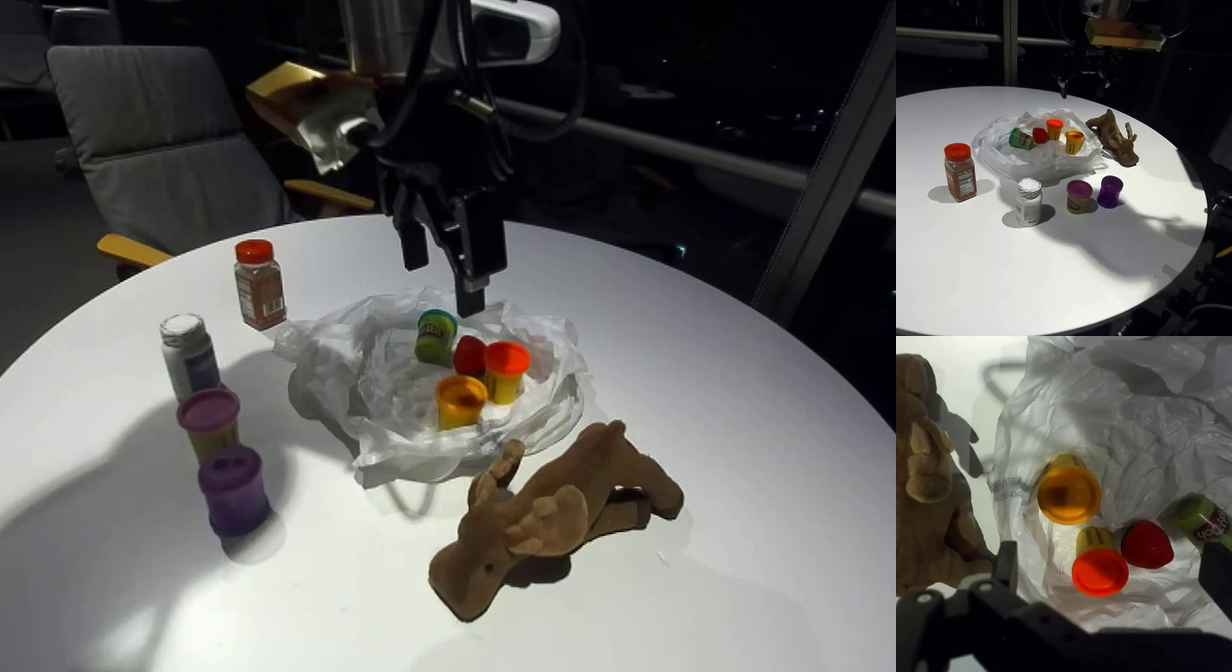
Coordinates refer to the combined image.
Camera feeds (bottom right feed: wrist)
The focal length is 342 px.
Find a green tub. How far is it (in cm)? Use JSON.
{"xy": [1208, 523], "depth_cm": 29.8}
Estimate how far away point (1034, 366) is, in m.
0.228
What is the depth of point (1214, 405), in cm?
28.0
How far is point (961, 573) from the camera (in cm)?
30.7
